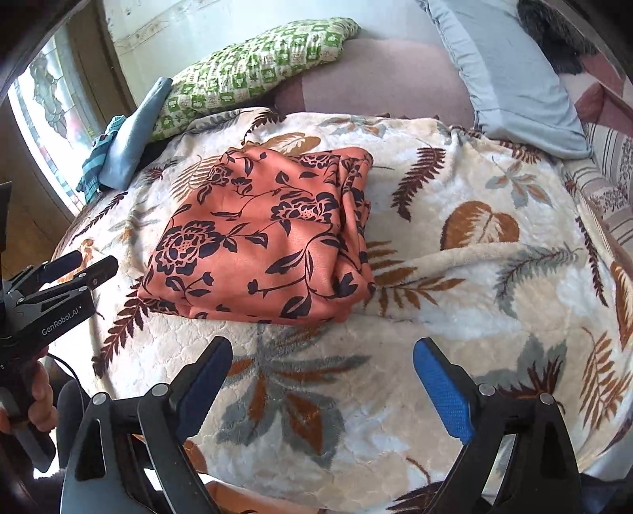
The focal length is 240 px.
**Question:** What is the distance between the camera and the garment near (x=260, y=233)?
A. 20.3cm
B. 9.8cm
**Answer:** A

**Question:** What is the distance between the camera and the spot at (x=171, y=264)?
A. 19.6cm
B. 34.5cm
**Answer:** A

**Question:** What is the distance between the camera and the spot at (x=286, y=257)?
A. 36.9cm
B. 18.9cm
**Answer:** B

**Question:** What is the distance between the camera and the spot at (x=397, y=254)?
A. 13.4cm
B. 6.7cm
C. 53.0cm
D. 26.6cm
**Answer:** D

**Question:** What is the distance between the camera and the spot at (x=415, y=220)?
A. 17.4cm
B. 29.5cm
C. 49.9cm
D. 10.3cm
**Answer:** B

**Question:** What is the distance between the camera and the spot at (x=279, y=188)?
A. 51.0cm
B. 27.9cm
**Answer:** B

